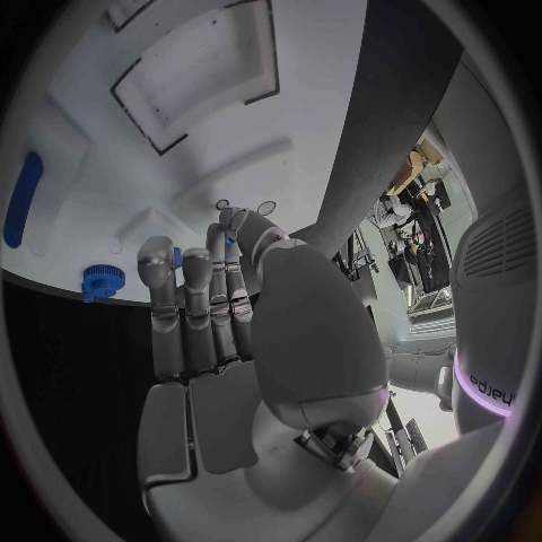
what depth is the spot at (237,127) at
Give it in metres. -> That's 0.081 m.
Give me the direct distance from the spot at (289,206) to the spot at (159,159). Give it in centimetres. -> Close to 14.2 cm.
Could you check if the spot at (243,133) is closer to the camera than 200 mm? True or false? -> true
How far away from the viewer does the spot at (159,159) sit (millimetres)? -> The camera is 76 mm from the spot at (159,159).
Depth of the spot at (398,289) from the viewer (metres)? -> Estimated at 2.626 m.
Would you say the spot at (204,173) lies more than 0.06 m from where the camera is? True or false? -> true
